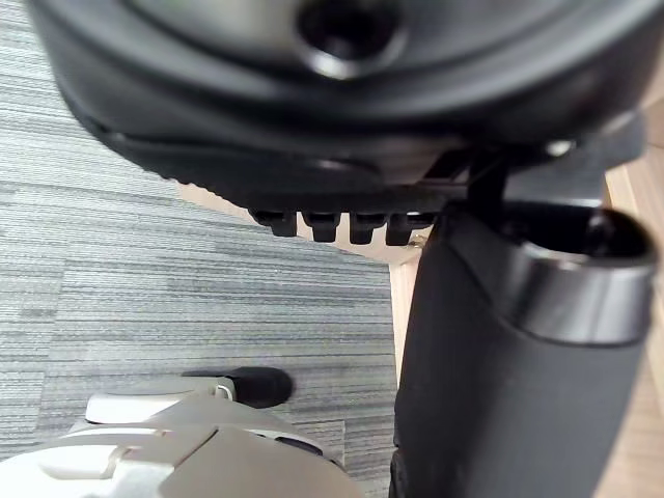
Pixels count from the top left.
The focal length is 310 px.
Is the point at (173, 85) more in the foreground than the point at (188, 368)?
Yep
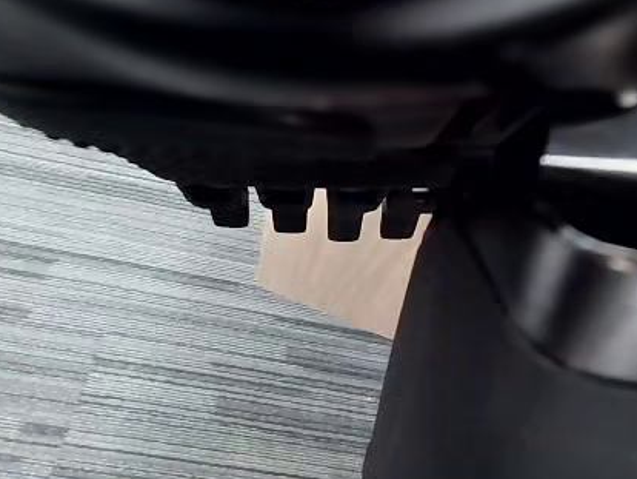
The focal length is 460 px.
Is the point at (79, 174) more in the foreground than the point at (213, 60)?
Nope
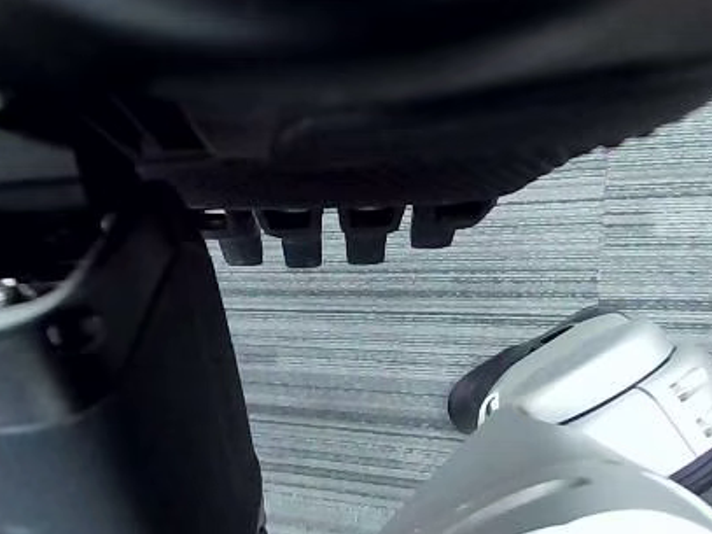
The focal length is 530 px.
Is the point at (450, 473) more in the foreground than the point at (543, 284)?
Yep
